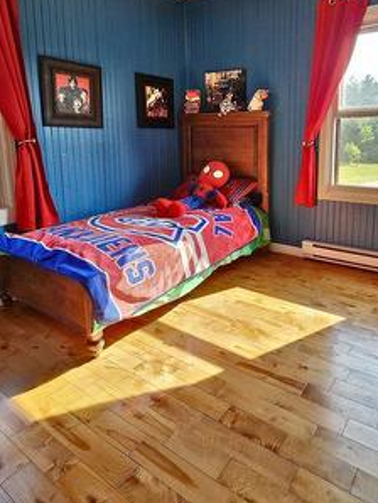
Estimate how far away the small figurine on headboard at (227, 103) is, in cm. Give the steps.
Opposite edges: (229, 88), (229, 113)
True span ~ 24.6 cm
Apparent span = 113 - 88 = 25 px
Focal length ~ 360 px
Depth = focal length * true span / apparent span = 360 * 24.6 / 25 = 354.2 cm
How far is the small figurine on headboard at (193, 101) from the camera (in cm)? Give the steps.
Opposite edges: (192, 88), (192, 113)
True span ~ 25.3 cm
Apparent span = 113 - 88 = 25 px
Depth = focal length * true span / apparent span = 360 * 25.3 / 25 = 364.3 cm
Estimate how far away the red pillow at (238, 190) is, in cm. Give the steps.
Opposite edges: (227, 200), (255, 180)
True span ~ 32.1 cm
Apparent span = sqrt((255 - 227)**2 + (200 - 180)**2) = 34 px
Depth = focal length * true span / apparent span = 360 * 32.1 / 34 = 339.9 cm
